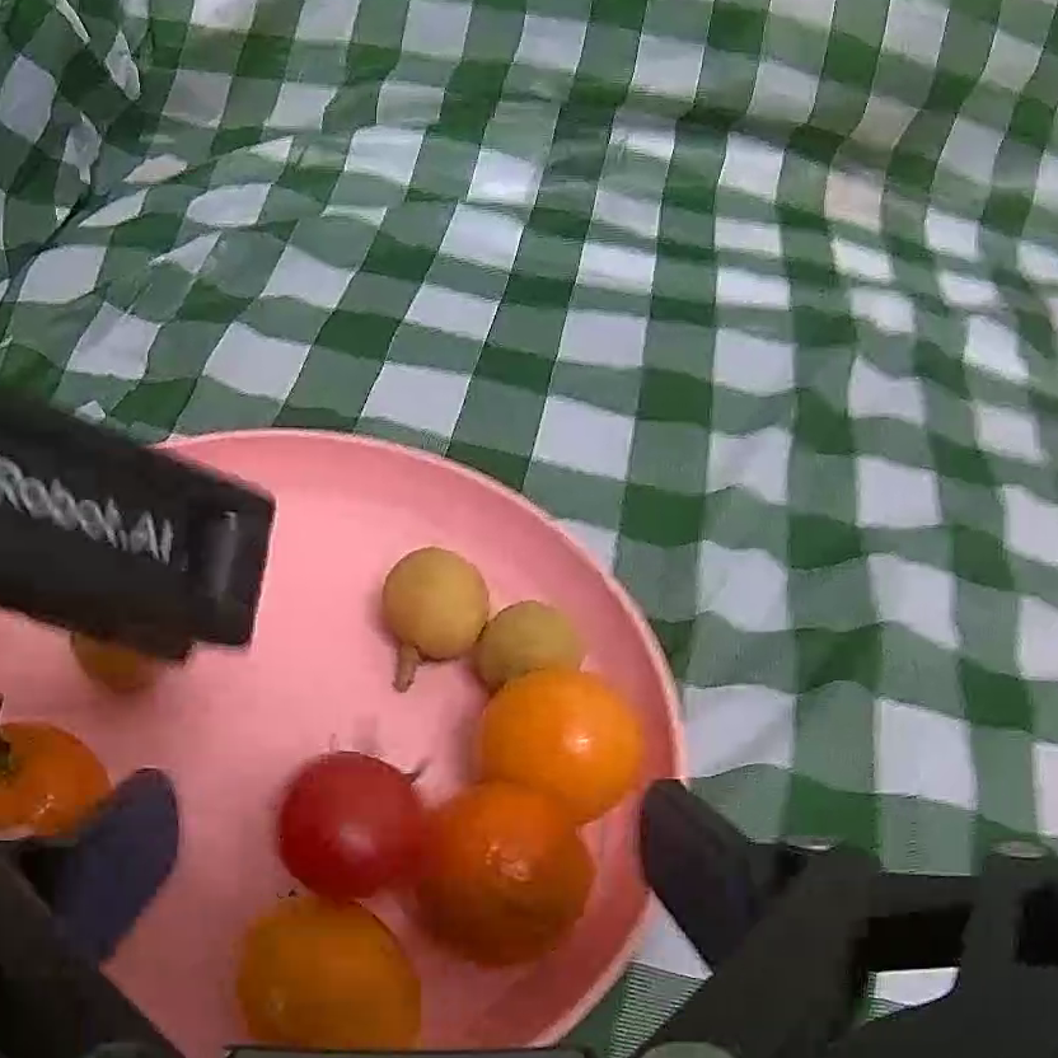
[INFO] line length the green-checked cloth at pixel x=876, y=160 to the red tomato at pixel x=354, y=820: 45.8 centimetres.
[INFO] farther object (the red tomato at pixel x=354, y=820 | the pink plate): The pink plate.
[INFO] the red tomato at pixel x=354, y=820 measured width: 3.1 centimetres.
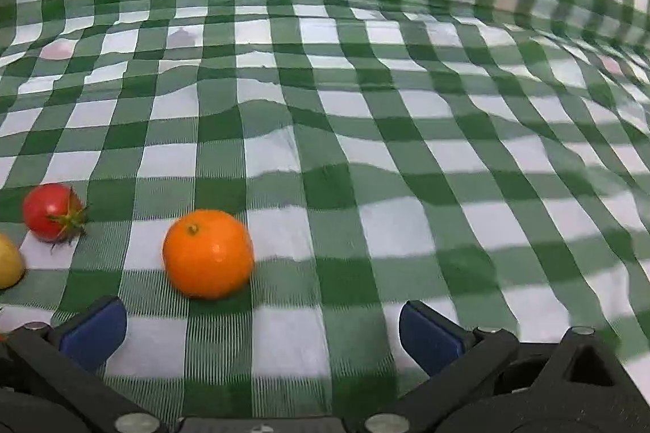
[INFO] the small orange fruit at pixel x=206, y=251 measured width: 3.7 centimetres.
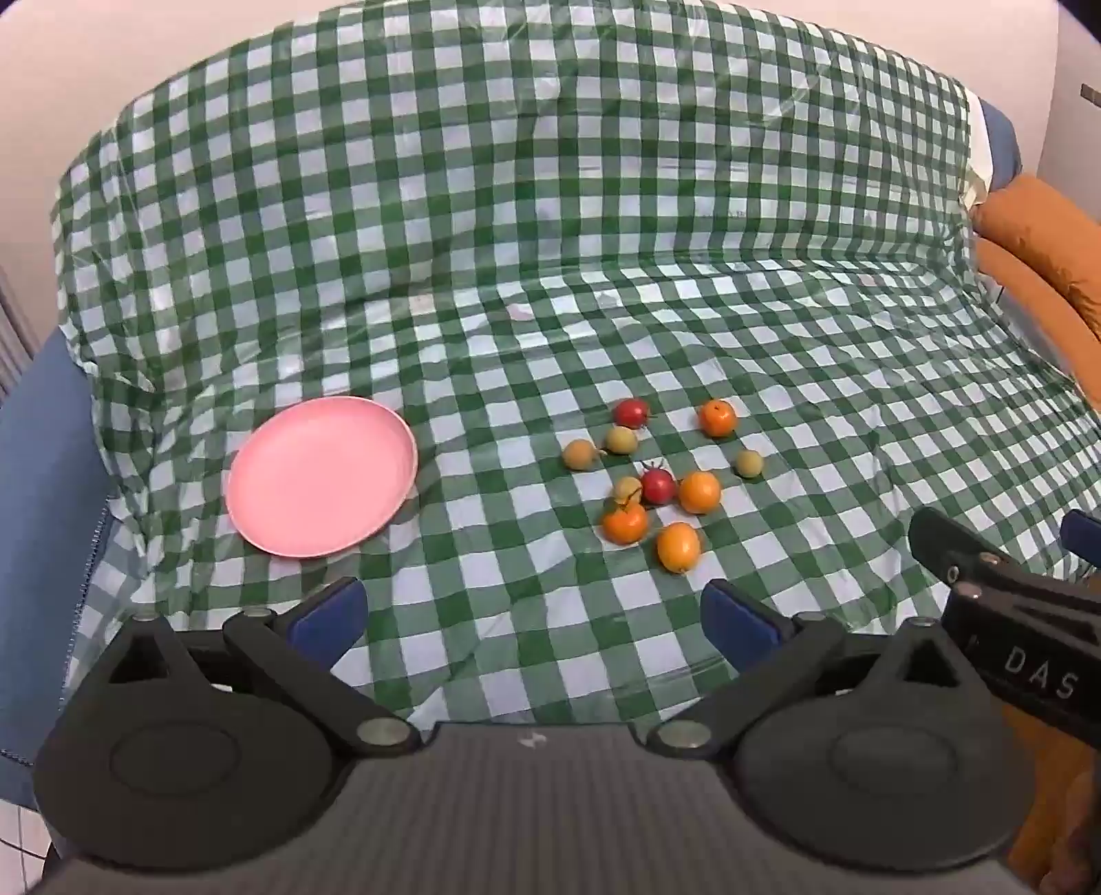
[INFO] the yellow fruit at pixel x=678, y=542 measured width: 3.5 centimetres.
